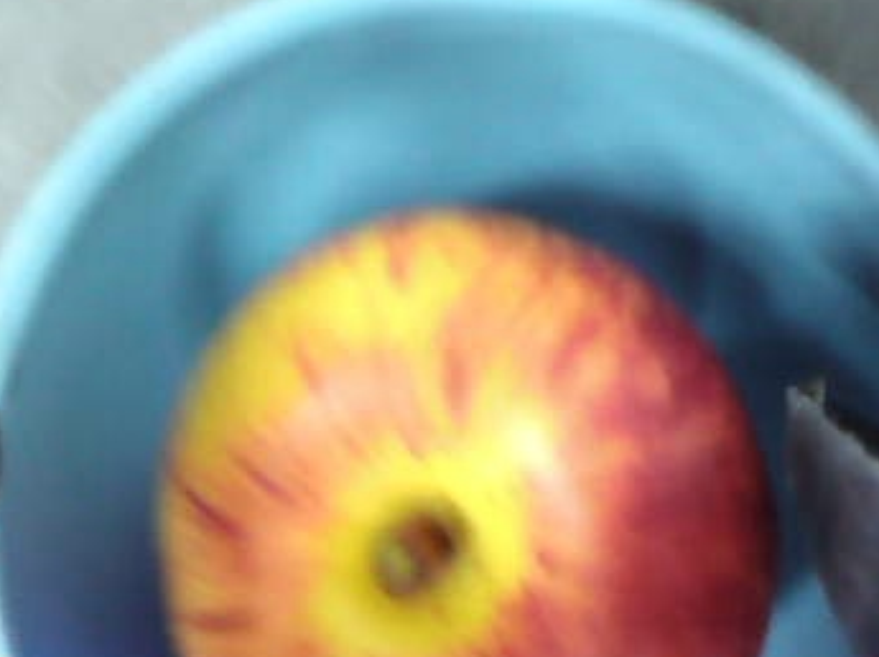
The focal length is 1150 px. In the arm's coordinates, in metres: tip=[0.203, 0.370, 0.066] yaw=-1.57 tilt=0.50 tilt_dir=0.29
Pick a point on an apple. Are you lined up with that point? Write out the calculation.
Apple: at (467, 525)
Where the gripper would land: (408, 424)
Error right in the image ≈ 0.008 m
Error up in the image ≈ -0.009 m
Image right, in the arm's axes = (cos(yaw), sin(yaw)) = (cos(-1.57), sin(-1.57)) = (0.001, -1.000)
Image up, in the arm's axes = (-sin(yaw), cos(yaw)) = (1.000, 0.001)
Move = error right × image right + error up × image up = 0.008 × (0.001, -1.000) + (-0.009) × (1.000, 0.001) = (-0.009, -0.008) m
Goal = tip + move = (0.203, 0.370) + (-0.009, -0.008) = (0.194, 0.362) m
Length of the move = √((-0.009)² + (-0.008)²) = 0.012 m
Lined up (within 0.02 m)? 0.012 < 0.02, so yes
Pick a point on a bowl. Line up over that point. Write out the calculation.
Bowl: at (149, 194)
Where the gripper would land: (408, 424)
Error right in the image ≈ -0.035 m
Error up in the image ≈ 0.028 m
Image right, in the arm's axes = (cos(yaw), sin(yaw)) = (cos(-1.57), sin(-1.57)) = (0.001, -1.000)
Image up, in the arm's axes = (-sin(yaw), cos(yaw)) = (1.000, 0.001)
Move = error right × image right + error up × image up = -0.035 × (0.001, -1.000) + 0.028 × (1.000, 0.001) = (0.028, 0.035) m
Goal = tip + move = (0.203, 0.370) + (0.028, 0.035) = (0.231, 0.405) m
Length of the move = √(0.028² + 0.035²) = 0.045 m
Lined up before moving (within 0.02 m)? 0.045 ≥ 0.02, so no
